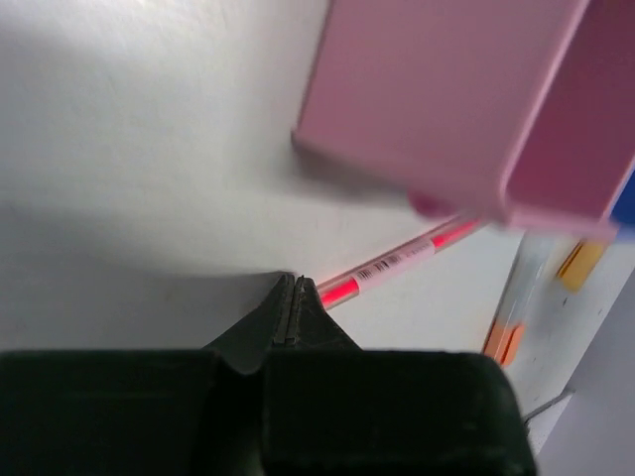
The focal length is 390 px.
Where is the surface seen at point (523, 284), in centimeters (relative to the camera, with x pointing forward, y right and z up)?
(27.8, 15.3, -3.0)

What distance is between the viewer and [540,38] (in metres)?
0.070

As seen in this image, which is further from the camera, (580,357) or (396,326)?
(580,357)

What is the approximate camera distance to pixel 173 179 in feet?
0.363

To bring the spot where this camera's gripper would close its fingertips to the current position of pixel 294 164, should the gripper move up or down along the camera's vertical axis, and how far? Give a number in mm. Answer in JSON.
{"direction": "up", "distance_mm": 43}

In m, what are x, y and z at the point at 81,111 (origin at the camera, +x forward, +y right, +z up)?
(0.091, -0.054, 0.031)

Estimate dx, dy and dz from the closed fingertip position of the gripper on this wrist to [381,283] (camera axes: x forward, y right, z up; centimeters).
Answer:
(4.0, 4.0, -0.3)

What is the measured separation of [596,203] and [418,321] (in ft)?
0.413

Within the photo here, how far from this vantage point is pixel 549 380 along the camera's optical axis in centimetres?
51.9

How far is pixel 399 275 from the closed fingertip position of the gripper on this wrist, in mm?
70

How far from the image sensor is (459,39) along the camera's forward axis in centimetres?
8.2

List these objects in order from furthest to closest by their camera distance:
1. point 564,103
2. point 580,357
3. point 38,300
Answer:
point 580,357 > point 564,103 > point 38,300

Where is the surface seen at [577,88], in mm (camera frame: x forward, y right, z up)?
(126, 88, 50)

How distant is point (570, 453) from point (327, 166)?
0.771 m

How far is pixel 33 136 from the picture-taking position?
87 mm

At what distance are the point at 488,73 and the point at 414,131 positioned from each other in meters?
0.019

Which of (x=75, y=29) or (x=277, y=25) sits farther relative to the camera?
(x=277, y=25)

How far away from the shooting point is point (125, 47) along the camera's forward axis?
0.091 meters

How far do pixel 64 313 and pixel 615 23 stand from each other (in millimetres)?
186

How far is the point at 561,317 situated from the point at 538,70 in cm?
43.3

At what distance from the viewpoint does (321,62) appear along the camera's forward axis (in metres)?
0.118

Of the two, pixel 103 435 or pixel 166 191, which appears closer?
pixel 103 435

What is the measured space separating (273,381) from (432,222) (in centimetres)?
17.4

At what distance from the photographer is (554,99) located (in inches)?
5.17

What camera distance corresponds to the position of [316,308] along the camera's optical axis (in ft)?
0.350

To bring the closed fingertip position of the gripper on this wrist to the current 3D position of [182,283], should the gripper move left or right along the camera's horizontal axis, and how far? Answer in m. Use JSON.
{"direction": "left", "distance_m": 0.036}

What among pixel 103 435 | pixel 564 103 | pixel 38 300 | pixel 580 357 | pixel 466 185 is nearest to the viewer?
pixel 103 435
